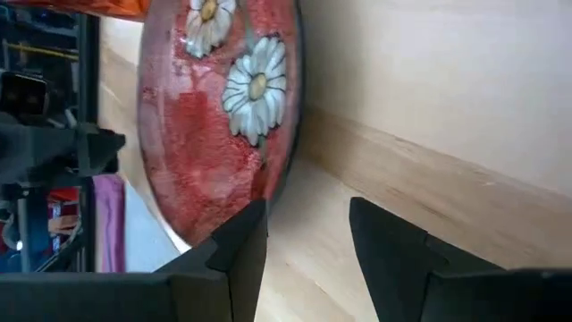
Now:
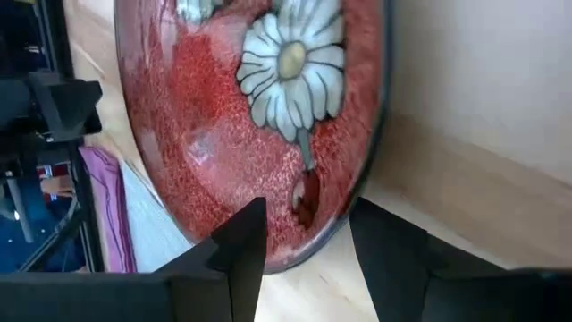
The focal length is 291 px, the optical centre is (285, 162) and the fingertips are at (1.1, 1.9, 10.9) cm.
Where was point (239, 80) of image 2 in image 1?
[223, 100]
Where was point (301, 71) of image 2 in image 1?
[263, 94]
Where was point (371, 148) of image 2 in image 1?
[295, 136]
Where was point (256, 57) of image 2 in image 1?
[236, 84]
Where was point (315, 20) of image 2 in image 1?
[273, 59]
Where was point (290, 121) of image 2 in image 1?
[254, 130]
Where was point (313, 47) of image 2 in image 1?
[270, 78]
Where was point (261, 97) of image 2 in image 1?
[237, 112]
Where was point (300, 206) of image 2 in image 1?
[253, 192]
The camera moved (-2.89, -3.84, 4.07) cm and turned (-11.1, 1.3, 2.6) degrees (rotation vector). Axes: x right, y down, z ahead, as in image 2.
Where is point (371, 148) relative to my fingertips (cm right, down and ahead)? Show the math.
Same point in image 1: (295, 136)
Lens distortion: small
Corrected for the turn = (295, 136) rotated by (11.1, -1.3, -2.6) degrees = (286, 77)
Parallax in x = 286 - 371 = -85 px
Pixels from centre = 286 - 285 = 1 px
Depth = (focal length × move right - pixels from centre × move ahead) / parallax = (291 × (-2.89) - 1 × 4.07) / (-85) = (-840.99 - 4.07) / (-85) = -845.06 / (-85) = 9.9 cm
Right of the camera = (x - centre x) × depth / focal length = (371 - 285) × 9.9 / 291 = 2.9 cm
Down from the camera = (y - centre y) × depth / focal length = (148 - 162) × 9.9 / 291 = -0.5 cm
Offset = (right, down, depth) - fingertips = (2.9, -0.5, 9.9) - (1.1, 1.9, 10.9) = (1.8, -2.4, -1.0) cm
Between the fingers? no
